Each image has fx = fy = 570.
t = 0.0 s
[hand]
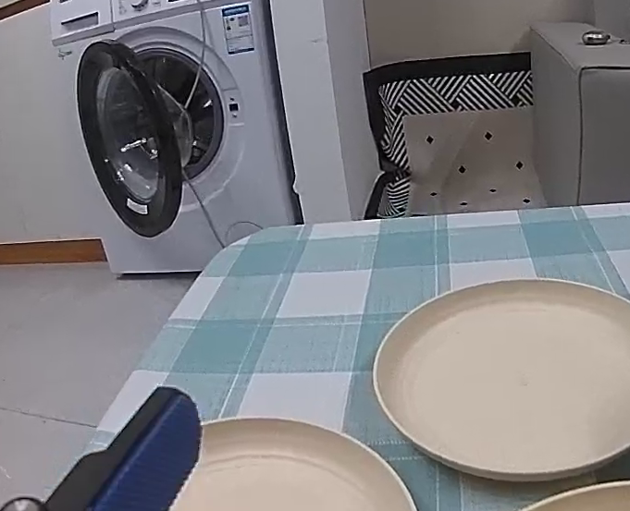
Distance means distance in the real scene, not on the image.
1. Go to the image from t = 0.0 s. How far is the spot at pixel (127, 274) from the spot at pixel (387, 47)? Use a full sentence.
The distance of the spot at pixel (127, 274) from the spot at pixel (387, 47) is about 109 cm.
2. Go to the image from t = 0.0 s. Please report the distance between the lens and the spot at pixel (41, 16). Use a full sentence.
The spot at pixel (41, 16) is at a depth of 143 cm.
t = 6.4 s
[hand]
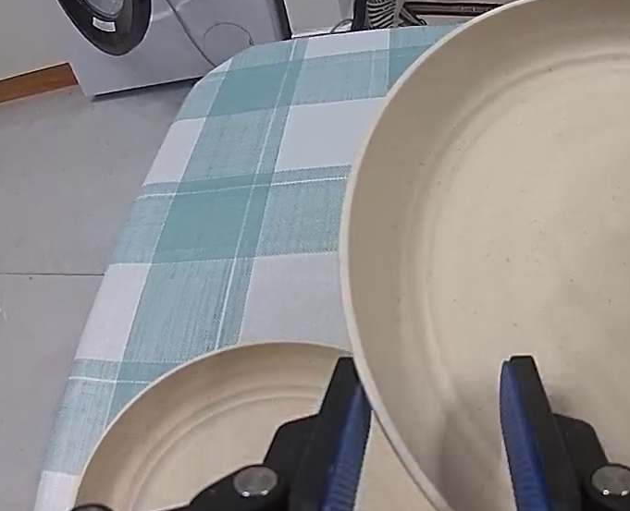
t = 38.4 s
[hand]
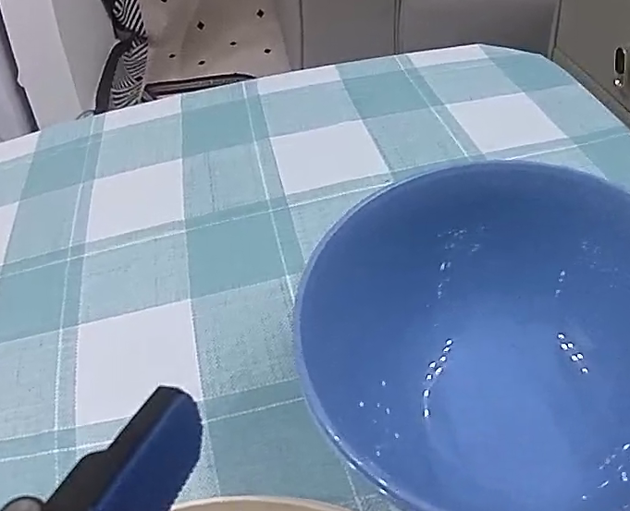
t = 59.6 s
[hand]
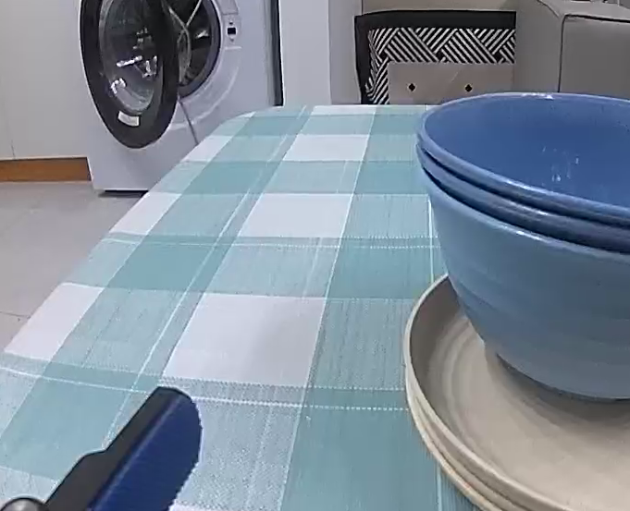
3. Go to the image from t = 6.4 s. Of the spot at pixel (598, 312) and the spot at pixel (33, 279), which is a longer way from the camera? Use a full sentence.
Ranking the spot at pixel (598, 312) and the spot at pixel (33, 279) by depth, the farther comes out as the spot at pixel (33, 279).
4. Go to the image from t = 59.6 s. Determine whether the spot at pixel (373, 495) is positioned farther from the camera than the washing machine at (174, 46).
Nope
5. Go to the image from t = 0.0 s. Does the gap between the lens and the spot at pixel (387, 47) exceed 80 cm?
Yep
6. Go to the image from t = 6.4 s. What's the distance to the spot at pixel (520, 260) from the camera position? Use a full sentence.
The spot at pixel (520, 260) has a depth from the camera of 15 cm.
